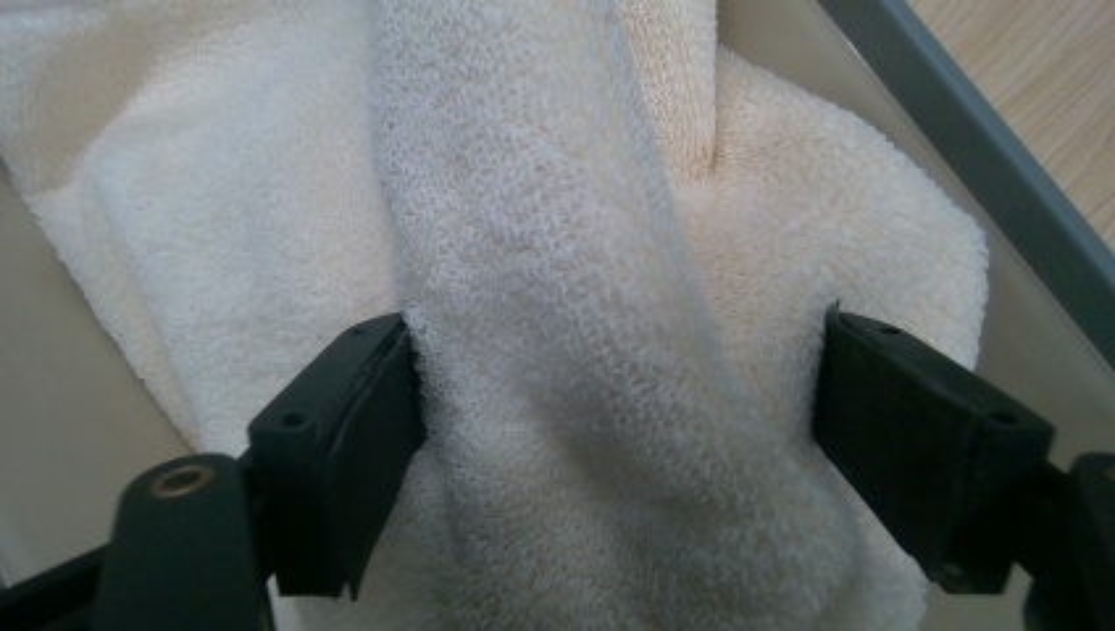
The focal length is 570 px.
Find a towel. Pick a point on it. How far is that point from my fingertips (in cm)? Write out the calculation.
Where the fingertips would meet: at (609, 348), depth ≈ 11.2 cm
Towel: at (516, 169), depth ≈ 7.9 cm
Forward = object depth - fingertip depth = 7.9 - 11.2 = -3.3 cm
Right of the fingertips ≈ -1.6 cm
Down from the fingertips ≈ -2.7 cm
Distance = √(forward² + right² + down²) = √((-3.3)² + (-1.6)² + (-2.7)²) = 4.6 cm
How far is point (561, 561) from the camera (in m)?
0.085
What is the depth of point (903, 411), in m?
0.075
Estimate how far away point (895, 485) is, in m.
0.077
